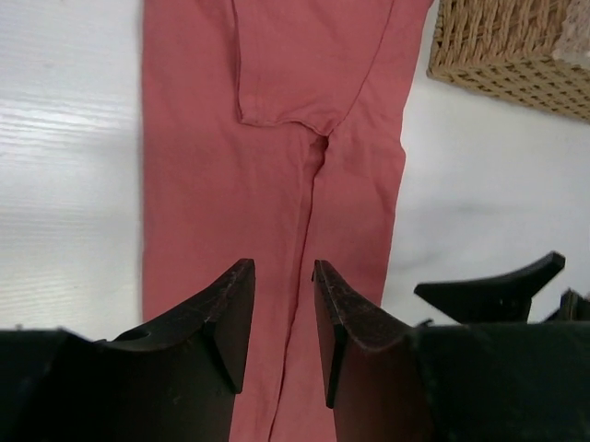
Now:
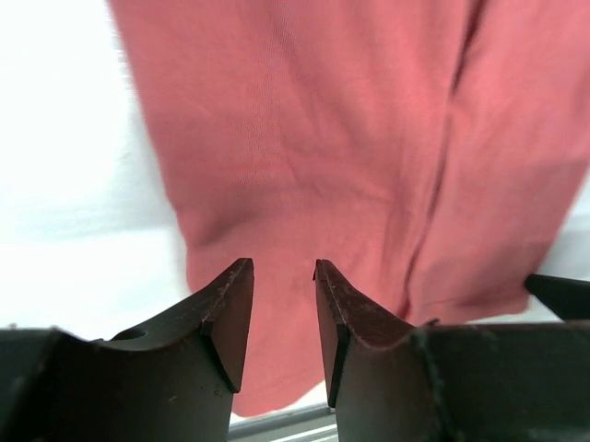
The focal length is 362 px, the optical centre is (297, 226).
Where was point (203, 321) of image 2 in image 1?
on the gripper
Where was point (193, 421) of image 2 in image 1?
on the gripper
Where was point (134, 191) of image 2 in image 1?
hidden
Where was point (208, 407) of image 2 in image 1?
on the gripper
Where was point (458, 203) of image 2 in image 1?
hidden
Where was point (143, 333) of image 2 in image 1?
on the gripper
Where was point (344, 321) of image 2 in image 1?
on the gripper
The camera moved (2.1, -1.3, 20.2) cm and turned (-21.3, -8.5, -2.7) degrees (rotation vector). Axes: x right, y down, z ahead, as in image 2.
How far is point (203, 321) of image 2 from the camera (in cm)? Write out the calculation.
Match in image 1: it moves with the camera, so can't triangulate
Estimated depth ≈ 8.6 cm
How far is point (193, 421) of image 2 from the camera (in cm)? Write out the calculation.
Match in image 1: it moves with the camera, so can't triangulate
Estimated depth ≈ 7.4 cm
